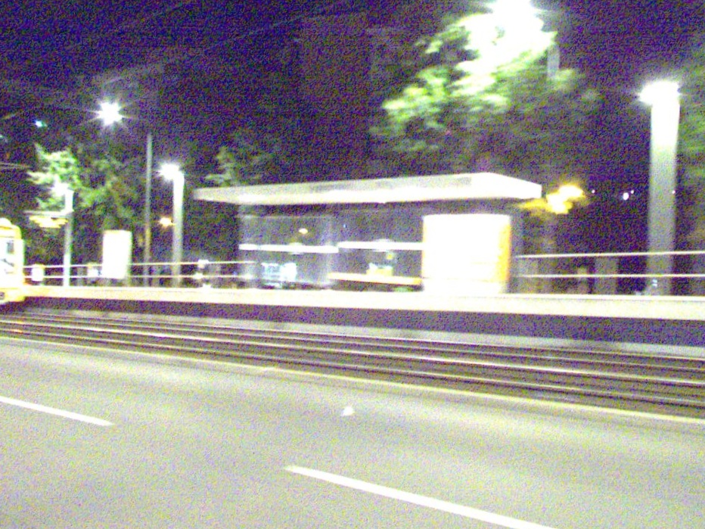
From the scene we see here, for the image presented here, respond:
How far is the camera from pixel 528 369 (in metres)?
10.6

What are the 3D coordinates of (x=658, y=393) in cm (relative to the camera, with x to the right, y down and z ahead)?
(383, 157, 935)

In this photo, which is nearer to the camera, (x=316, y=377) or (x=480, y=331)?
(x=316, y=377)

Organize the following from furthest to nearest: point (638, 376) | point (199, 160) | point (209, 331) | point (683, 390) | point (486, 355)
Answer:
point (199, 160), point (209, 331), point (486, 355), point (638, 376), point (683, 390)

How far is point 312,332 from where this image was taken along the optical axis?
2064 cm

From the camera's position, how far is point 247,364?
40.7 ft

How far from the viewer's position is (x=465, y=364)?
500 inches

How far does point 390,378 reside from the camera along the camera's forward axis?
10.4 metres

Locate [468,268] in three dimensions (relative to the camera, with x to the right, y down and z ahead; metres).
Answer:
(2.90, 0.09, 18.76)

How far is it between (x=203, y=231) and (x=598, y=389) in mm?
48680

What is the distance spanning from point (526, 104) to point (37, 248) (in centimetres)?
5529

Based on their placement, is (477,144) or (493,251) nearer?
(493,251)

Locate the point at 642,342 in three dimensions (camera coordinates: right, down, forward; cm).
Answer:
(561, 145, 1445)

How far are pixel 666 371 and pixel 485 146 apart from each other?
22788mm

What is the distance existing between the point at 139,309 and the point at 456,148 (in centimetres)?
1291

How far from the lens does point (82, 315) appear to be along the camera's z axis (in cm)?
2920

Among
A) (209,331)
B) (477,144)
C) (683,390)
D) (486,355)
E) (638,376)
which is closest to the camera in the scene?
(683,390)

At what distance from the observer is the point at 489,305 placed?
15967mm

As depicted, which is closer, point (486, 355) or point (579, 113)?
point (486, 355)

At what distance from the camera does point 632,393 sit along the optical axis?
371 inches

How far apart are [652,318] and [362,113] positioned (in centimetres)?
5079

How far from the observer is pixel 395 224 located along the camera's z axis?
61.3 meters

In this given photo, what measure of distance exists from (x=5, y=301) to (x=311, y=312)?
15.0 metres
